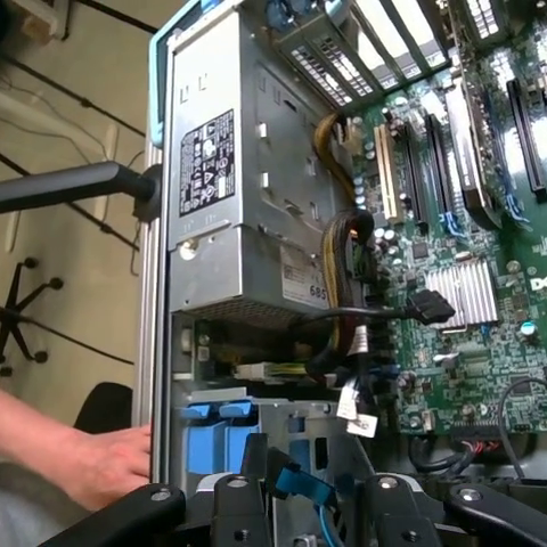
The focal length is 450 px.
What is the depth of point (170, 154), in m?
0.327
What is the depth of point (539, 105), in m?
0.318
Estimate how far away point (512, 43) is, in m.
0.341
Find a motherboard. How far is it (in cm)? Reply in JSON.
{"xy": [492, 179], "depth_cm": 28.1}
